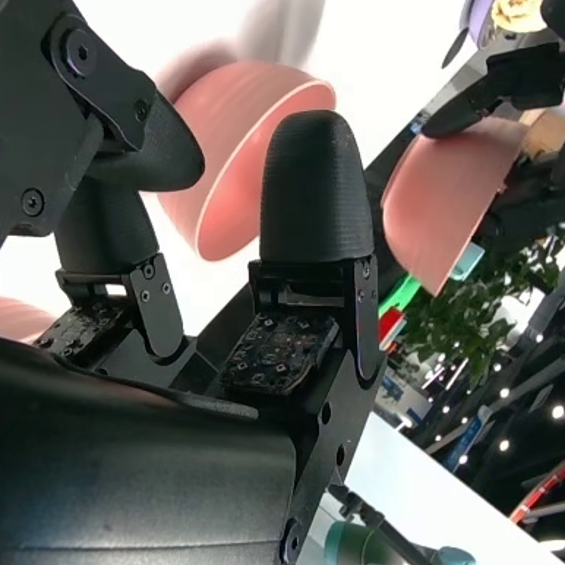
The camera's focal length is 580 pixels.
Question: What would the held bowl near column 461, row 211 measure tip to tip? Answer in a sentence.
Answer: The estimate for the length of the held bowl near column 461, row 211 is 10.7 centimeters.

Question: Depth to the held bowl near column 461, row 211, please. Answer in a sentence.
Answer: From the viewpoint of this photo, the held bowl near column 461, row 211 is 34.4 centimeters away.

